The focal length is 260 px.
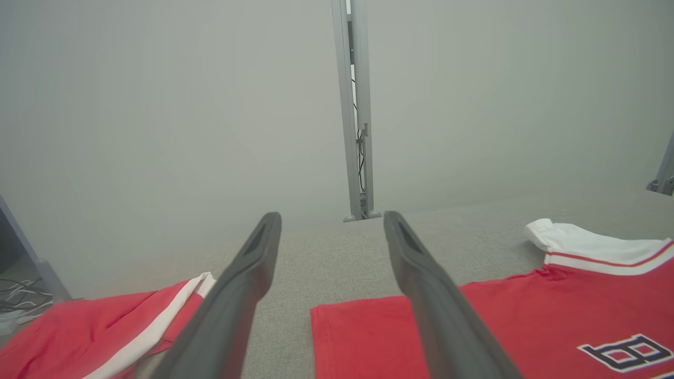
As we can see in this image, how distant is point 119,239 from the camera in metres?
0.719

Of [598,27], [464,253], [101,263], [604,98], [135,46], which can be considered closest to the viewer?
[464,253]

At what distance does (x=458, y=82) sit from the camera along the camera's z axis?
2.106 ft

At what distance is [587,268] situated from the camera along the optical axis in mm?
255

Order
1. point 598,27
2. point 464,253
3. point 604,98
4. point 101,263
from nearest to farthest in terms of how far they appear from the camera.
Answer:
point 464,253 < point 598,27 < point 604,98 < point 101,263

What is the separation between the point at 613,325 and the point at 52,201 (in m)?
1.117

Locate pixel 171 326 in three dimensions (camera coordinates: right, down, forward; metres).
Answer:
(-0.170, 0.129, 0.258)

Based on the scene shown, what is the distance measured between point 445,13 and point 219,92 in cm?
55.4

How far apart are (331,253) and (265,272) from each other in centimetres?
29.3

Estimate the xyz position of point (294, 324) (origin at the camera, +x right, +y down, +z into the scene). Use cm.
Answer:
(-4.4, 12.4, 25.8)

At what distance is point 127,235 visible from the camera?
71.6 centimetres

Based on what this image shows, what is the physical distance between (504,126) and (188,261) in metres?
0.802

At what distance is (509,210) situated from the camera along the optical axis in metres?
0.443

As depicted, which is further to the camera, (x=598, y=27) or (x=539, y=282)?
(x=598, y=27)

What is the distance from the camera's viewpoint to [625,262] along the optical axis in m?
0.267

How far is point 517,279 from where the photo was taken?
0.275 meters

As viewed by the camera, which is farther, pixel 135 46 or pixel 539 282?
pixel 135 46

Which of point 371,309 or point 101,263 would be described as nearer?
point 371,309

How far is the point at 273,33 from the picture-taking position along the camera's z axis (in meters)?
0.564

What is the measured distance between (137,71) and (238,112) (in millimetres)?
236

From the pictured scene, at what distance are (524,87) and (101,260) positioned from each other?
1.280 metres

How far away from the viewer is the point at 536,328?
22.4 cm

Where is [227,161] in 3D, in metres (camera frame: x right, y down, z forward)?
(-0.281, -0.101, 0.660)
